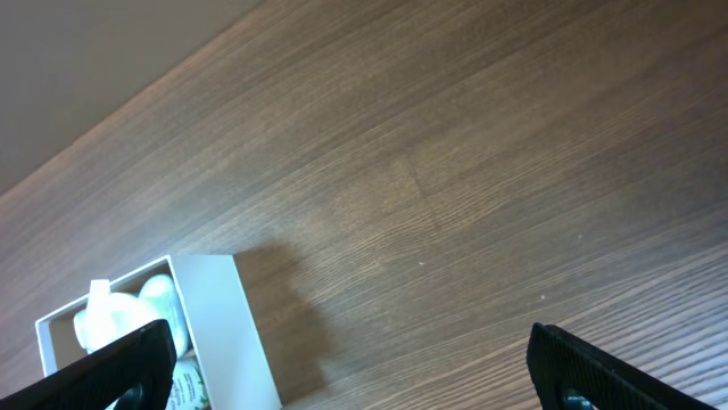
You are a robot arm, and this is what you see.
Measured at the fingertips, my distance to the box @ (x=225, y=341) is 32.8 cm.
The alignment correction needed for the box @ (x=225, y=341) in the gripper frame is 13.8 cm to the left and 21.1 cm down.
